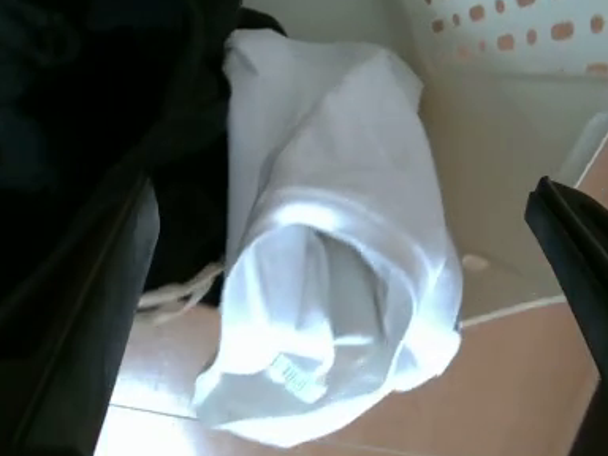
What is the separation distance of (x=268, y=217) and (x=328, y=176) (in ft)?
0.139

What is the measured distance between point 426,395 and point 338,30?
50.7 centimetres

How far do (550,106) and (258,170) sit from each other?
274 mm

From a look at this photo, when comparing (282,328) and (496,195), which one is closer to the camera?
(282,328)

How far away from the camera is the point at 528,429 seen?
2.585 ft

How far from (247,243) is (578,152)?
0.896ft

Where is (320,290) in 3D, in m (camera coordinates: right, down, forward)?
(0.010, 0.038, 0.310)

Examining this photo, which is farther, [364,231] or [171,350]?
[171,350]

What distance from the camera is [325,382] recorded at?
0.330 meters

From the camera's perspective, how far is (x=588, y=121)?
0.395 meters

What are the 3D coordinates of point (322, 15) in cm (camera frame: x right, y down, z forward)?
(2.1, -23.9, 57.4)

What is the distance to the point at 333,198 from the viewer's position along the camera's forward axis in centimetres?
28.1

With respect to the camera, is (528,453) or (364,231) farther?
(528,453)

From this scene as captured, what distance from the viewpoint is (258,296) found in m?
0.296

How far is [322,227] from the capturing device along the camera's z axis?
0.928 feet

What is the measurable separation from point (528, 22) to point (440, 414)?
54.6 centimetres

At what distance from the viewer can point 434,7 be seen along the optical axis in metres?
0.539

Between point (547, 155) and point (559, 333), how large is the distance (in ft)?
1.515

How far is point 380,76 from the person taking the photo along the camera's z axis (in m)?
0.396

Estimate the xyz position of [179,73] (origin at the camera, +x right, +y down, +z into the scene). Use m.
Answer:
(-0.058, -0.072, 0.240)

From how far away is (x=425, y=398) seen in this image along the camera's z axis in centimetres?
73.8

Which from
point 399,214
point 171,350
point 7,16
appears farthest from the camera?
point 171,350

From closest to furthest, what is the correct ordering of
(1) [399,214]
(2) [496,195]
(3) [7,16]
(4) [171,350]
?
1. (3) [7,16]
2. (1) [399,214]
3. (2) [496,195]
4. (4) [171,350]
